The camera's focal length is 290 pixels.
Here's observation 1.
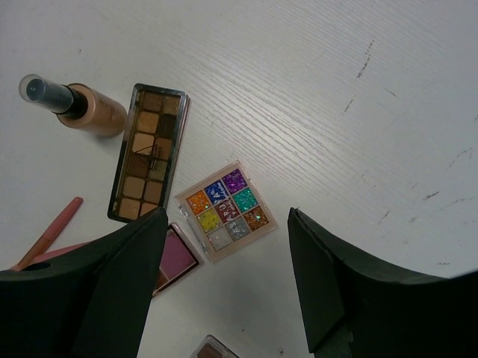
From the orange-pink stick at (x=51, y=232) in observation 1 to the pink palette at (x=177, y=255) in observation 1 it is 13 centimetres.
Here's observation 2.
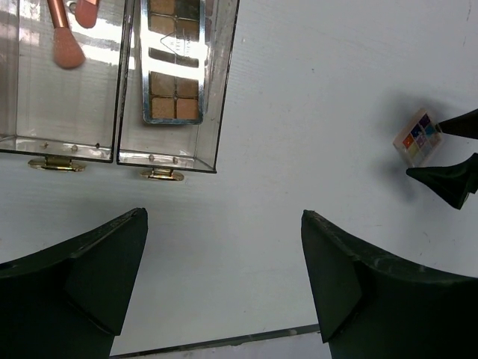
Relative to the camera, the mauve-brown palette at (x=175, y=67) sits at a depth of 24 centimetres.
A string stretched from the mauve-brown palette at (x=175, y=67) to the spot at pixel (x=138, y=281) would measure 22 centimetres.
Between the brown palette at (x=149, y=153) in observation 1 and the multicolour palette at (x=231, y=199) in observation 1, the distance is 9 centimetres.
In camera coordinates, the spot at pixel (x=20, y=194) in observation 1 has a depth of 29 centimetres.
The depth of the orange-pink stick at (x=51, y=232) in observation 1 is 28 centimetres.
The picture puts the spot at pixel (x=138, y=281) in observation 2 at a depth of 31 centimetres.
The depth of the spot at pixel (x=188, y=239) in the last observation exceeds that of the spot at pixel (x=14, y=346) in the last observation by 26 centimetres.
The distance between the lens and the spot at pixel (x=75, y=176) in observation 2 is 26 centimetres.
